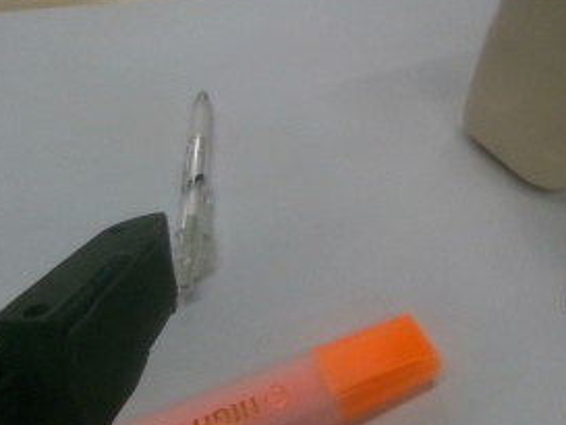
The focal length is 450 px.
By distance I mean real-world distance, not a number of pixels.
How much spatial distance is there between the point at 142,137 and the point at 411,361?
7.35 inches

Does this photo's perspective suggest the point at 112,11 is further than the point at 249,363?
Yes

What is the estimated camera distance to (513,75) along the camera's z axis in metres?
0.211

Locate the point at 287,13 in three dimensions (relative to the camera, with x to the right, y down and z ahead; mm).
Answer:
(4, -173, 389)

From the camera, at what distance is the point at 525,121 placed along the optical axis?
213mm

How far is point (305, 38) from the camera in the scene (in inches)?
13.96

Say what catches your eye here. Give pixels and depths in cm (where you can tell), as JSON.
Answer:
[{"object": "orange highlighter", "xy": [303, 394], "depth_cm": 14.2}, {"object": "clear pen", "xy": [197, 187]}]

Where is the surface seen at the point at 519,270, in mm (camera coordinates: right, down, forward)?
(107, 26, 195)

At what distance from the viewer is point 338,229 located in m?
0.211

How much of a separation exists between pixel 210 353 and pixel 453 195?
14.3 cm

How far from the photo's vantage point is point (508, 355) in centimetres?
16.7

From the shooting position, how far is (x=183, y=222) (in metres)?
0.202

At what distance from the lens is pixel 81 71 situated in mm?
310

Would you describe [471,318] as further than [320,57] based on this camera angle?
No

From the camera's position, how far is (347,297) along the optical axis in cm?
18.5

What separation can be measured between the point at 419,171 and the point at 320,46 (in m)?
0.156

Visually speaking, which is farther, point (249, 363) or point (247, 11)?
point (247, 11)

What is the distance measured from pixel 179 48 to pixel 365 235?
21.6cm
